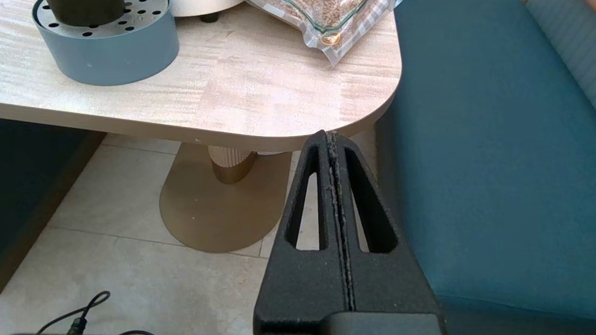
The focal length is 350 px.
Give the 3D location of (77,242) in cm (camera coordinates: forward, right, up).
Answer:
(98.3, -62.4, -21.3)

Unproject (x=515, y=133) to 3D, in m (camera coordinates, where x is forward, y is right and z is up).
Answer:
(0.780, 0.485, 0.076)

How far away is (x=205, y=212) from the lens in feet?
3.45

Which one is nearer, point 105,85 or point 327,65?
point 105,85

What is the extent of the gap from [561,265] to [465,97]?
1.396 feet

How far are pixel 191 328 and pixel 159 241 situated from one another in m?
0.26

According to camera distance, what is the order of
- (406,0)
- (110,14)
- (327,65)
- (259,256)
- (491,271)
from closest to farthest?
(110,14) < (327,65) < (491,271) < (259,256) < (406,0)

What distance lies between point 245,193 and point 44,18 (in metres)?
0.83

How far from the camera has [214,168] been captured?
3.625 ft

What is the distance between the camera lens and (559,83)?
3.053 feet

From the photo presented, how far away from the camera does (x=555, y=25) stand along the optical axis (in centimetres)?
114.6

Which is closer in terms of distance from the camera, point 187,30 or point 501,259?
point 187,30

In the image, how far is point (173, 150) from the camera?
1.20 metres

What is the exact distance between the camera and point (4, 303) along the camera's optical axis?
880 mm

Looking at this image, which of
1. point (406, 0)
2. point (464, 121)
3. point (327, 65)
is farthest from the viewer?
point (406, 0)

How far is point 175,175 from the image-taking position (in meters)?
1.13

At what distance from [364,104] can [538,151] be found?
616 mm

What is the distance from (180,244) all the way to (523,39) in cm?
118.0

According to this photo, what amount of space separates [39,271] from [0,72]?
32.14 inches

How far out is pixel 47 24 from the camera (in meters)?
0.29

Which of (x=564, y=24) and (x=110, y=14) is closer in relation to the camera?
(x=110, y=14)

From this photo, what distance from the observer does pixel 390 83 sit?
1.192ft

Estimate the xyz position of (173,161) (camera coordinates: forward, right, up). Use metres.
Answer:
(1.161, -0.415, 0.021)
